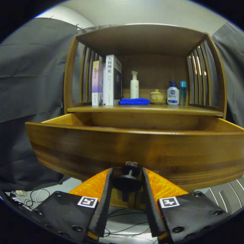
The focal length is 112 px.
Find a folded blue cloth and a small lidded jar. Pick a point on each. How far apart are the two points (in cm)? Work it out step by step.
Folded blue cloth: at (134, 101), depth ≈ 49.4 cm
Small lidded jar: at (157, 96), depth ≈ 51.4 cm
Offset in the image plane ≈ 11.7 cm
Depth offset = 51.4 - 49.4 = 2.0 cm
Total distance = √(offset in the image plane² + depth offset²) = √(11.7² + 2.0²) = 11.9 cm
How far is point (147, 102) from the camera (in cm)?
49.3
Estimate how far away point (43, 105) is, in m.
0.671
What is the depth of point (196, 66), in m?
0.400
